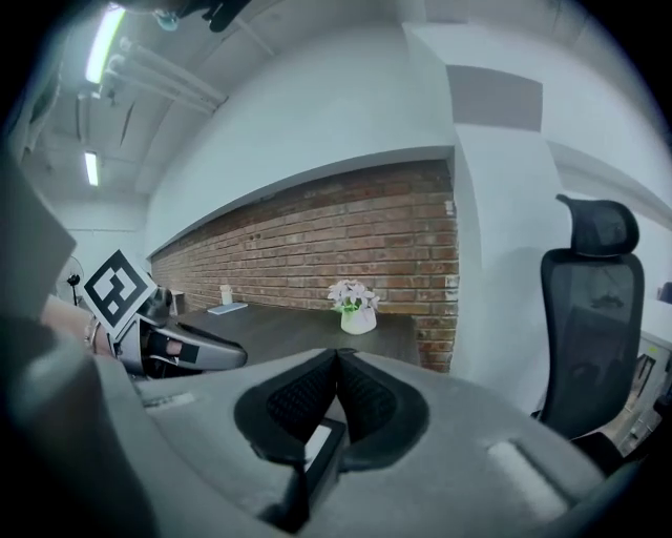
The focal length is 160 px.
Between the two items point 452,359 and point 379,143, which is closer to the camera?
point 379,143

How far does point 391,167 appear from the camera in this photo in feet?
2.10

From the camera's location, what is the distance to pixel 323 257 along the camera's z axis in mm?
790

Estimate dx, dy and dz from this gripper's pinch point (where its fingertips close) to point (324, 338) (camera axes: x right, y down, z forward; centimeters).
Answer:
(-3.3, 17.9, 39.4)

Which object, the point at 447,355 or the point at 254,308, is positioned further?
the point at 254,308

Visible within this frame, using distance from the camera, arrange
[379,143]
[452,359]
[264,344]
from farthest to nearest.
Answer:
[452,359], [379,143], [264,344]

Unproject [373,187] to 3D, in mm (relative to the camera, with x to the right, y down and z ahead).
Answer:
(168, -378, 679)

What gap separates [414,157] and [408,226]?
0.969 ft

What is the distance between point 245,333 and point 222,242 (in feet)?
3.12

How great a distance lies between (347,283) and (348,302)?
8.0 cm

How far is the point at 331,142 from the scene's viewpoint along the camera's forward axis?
59.5 centimetres

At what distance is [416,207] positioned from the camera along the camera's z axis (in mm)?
618

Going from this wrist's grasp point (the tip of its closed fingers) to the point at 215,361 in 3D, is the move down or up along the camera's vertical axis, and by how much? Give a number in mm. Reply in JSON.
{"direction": "down", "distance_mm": 47}

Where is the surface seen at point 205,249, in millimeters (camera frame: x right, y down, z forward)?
(-1241, -183, 1241)

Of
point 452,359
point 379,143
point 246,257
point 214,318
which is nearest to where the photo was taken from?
point 379,143

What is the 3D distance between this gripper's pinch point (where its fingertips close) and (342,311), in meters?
0.44

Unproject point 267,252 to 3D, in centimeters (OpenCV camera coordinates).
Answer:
(-43.0, -10.1, 93.0)

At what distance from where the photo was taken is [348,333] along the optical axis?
531 millimetres

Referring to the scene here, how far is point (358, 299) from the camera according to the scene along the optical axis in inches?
19.47

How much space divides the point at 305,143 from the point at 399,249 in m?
0.67

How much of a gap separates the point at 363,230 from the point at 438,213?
13.18 inches

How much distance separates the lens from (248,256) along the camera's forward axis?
3.283 ft

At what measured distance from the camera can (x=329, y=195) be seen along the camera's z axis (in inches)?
30.00

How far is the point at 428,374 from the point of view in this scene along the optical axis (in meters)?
0.06

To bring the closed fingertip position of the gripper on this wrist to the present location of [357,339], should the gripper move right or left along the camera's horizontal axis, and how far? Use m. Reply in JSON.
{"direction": "right", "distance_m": 0.073}

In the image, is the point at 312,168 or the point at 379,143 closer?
the point at 379,143

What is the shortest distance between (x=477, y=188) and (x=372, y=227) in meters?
0.43
